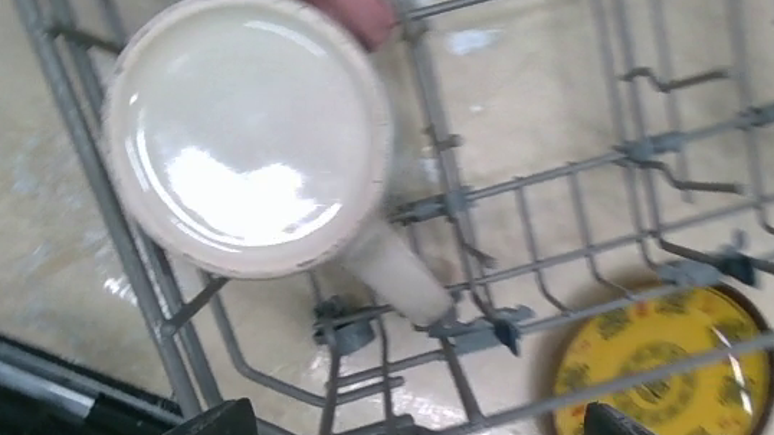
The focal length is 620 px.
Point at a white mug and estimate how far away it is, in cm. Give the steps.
Pixel: (248, 115)
Endpoints: (132, 217), (391, 135)
Apparent span = sqrt((391 - 132)**2 + (217 - 135)**2) = 272 px
True span ~ 7.1 cm
Distance from the camera = focal length * true span / apparent span = 620 * 7.1 / 272 = 16.2 cm
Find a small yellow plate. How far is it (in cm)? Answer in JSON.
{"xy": [705, 408], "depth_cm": 39.6}
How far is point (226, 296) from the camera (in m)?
0.339
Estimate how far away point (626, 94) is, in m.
0.344
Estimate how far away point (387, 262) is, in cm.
21.1
